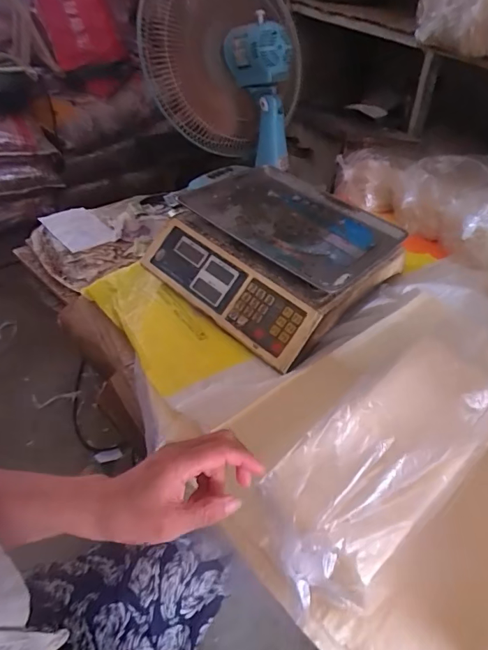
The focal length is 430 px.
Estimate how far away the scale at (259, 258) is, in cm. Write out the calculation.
Edges: (182, 190), (342, 315)
Physical span ≈ 34.3 cm
Span in pixels = √((342 − 182)² + (315 − 190)²) = 203 px
Distance from the camera = focal length × physical span / span in pixels = 430 × 34.3 / 203 = 72.7 cm
